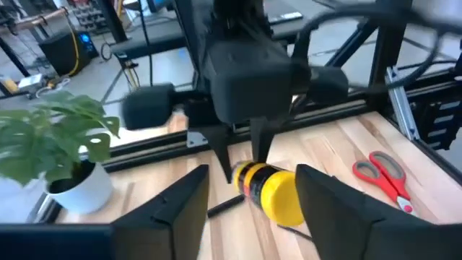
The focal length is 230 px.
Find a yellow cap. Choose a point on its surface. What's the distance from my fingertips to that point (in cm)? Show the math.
Where the fingertips would meet: pixel (254, 173), depth ≈ 11.0 cm
Yellow cap: pixel (279, 196), depth ≈ 14.9 cm
Ahead = object depth − fingertip depth = 14.9 − 11.0 = 3.9 cm
Right of the fingertips ≈ 2.0 cm
Down from the fingertips ≈ 2.2 cm
Total distance = √(ahead² + right² + down²) = √(3.9² + 2.0² + 2.2²) = 4.9 cm
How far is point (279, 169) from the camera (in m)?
0.170
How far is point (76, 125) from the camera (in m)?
0.379
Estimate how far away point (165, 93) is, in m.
0.180
